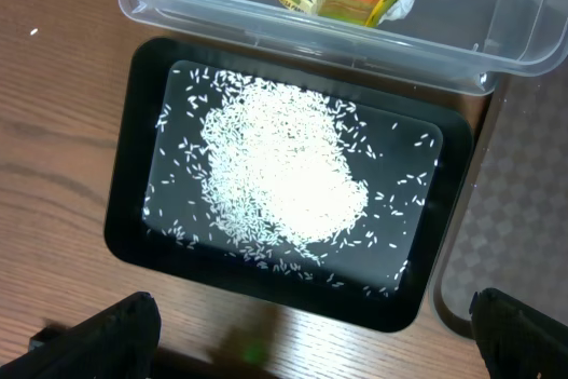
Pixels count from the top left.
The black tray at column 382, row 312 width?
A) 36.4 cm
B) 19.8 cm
B) 19.8 cm
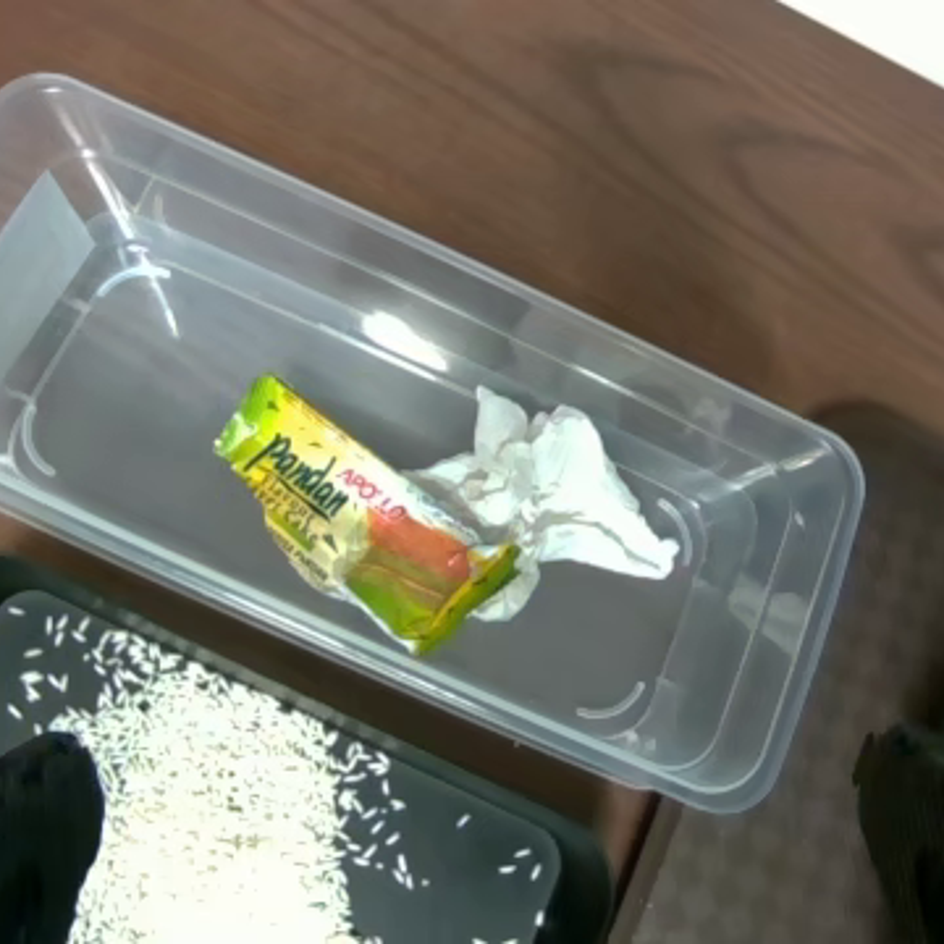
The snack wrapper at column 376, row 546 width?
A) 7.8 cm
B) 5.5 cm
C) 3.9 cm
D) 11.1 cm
B) 5.5 cm
